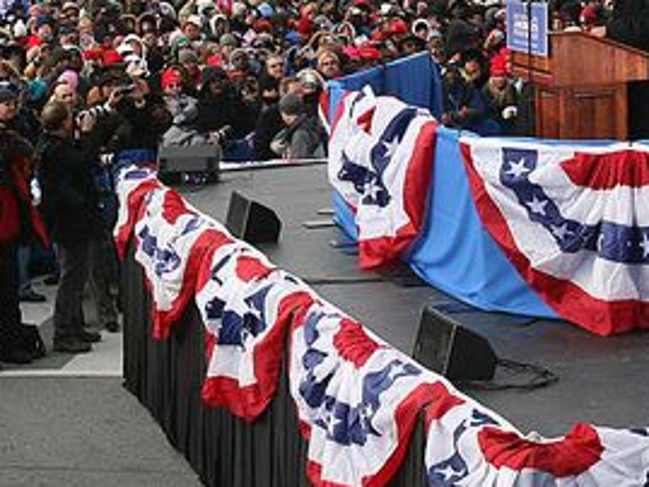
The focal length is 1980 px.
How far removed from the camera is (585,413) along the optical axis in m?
8.74

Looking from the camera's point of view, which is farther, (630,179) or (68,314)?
(68,314)

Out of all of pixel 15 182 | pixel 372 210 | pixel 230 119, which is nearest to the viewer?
pixel 372 210

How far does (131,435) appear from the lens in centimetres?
1387

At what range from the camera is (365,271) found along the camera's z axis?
12.3 metres

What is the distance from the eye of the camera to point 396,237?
11.9 metres

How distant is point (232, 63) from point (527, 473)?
16468mm

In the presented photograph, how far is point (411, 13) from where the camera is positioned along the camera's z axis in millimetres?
30800

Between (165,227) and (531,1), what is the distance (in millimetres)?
3085

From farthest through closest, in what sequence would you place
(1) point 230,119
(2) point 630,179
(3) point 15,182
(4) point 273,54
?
(4) point 273,54, (1) point 230,119, (3) point 15,182, (2) point 630,179

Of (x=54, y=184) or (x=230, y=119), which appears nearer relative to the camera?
(x=54, y=184)

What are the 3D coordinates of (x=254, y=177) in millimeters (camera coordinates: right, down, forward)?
(-605, -575, 17176)

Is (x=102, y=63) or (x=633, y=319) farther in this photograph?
(x=102, y=63)

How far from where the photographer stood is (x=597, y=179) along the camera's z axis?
985 centimetres

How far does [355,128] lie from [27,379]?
4.14 meters

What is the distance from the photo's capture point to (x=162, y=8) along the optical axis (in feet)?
107

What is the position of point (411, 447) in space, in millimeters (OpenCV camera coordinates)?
(380, 890, 8672)

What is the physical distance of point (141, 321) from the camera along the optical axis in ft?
47.8

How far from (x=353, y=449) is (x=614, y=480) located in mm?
1934

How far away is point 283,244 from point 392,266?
1411 mm

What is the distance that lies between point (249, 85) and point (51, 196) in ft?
20.9

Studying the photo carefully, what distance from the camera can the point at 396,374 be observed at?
8.89m

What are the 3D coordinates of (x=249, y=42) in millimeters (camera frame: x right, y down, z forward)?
(-1027, -2768, 27234)
